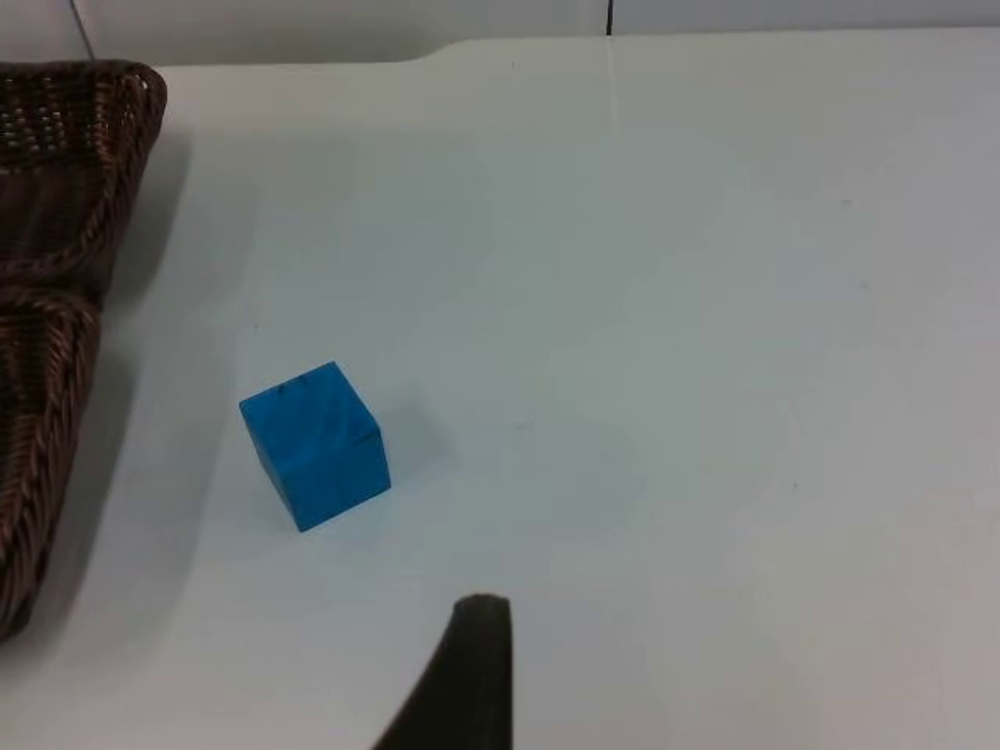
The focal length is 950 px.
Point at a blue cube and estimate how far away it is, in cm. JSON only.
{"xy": [314, 446], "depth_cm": 42.3}
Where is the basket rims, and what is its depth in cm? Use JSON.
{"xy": [63, 205], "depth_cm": 58.4}
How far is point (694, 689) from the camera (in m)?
0.398
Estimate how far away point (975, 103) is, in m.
0.657
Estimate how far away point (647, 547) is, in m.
0.441
